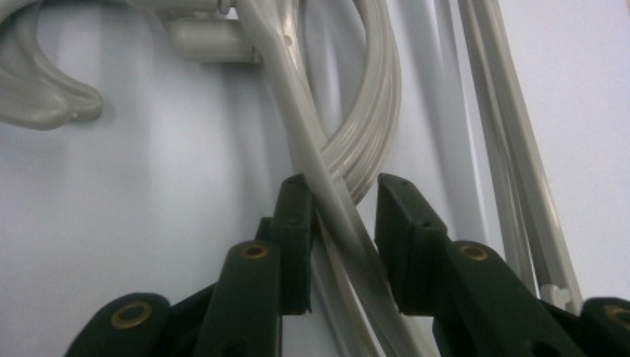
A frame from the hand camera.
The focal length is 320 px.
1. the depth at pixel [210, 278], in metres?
Its depth is about 0.106 metres.
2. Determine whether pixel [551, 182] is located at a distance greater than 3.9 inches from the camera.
Yes
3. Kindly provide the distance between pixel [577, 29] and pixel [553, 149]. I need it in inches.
Straight line: 4.0 inches.
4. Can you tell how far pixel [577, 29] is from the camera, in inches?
That's 8.6 inches.
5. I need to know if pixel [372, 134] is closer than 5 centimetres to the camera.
No
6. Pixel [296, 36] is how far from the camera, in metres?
Estimated at 0.123 metres.
